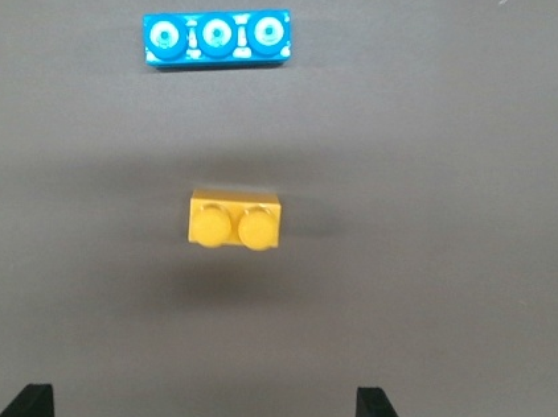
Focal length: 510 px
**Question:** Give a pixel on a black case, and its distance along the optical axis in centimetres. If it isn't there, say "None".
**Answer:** None

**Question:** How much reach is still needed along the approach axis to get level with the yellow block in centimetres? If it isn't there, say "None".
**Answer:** Roughly 18.8 centimetres

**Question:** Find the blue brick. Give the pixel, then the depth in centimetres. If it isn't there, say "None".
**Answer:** 216,41, 31.0 centimetres

